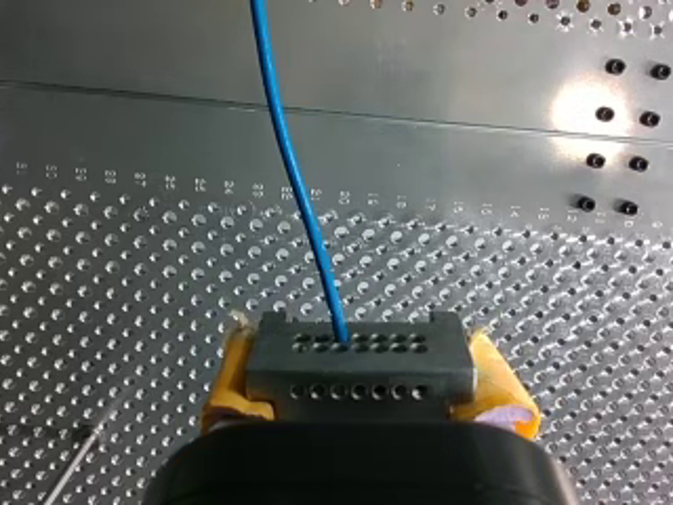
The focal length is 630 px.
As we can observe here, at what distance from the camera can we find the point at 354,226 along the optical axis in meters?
0.44

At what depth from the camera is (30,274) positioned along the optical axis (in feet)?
1.50

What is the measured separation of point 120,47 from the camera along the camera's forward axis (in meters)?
0.41

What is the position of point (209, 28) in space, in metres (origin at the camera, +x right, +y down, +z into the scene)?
(-0.081, -0.142, 0.409)

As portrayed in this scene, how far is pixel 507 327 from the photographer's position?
46.4 cm

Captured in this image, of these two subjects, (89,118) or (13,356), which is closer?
(89,118)

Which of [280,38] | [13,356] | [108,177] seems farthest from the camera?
[13,356]

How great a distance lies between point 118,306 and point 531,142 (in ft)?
1.02

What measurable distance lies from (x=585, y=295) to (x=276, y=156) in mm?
243

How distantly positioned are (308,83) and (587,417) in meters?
0.33

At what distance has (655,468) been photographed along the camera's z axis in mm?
497

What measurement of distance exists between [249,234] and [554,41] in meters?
0.24

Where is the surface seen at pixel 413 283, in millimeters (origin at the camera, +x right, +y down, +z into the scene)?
(56, 22, 455)

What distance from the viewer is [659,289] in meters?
0.45

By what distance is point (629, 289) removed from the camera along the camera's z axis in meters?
0.45

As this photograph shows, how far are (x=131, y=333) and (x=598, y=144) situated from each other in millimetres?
357

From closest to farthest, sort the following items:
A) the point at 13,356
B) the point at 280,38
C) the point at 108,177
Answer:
1. the point at 280,38
2. the point at 108,177
3. the point at 13,356

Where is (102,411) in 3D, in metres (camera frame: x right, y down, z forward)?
(-0.180, 0.122, 0.488)

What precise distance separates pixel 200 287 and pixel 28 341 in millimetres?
136

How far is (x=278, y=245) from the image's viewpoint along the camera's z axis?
0.45m

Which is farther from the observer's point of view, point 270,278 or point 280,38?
point 270,278

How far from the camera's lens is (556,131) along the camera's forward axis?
425mm

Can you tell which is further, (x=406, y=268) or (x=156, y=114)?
(x=406, y=268)
